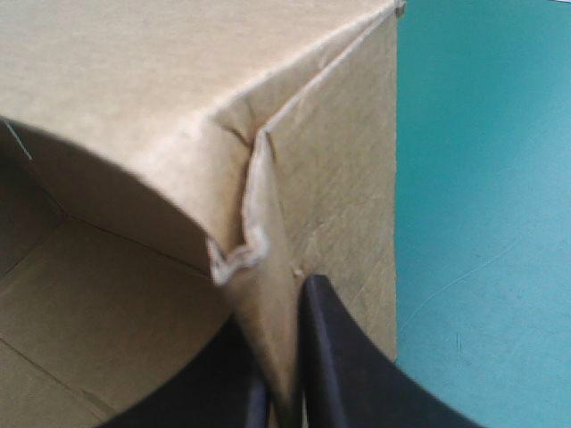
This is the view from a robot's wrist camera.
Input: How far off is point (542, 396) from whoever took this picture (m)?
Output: 0.204 m
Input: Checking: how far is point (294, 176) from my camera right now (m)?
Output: 0.101 m
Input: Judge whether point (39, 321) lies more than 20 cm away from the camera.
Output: yes
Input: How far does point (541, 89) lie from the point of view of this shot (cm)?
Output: 32.5 cm
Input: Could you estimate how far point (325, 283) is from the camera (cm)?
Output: 11.4 cm
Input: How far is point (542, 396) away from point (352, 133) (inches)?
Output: 6.7 in
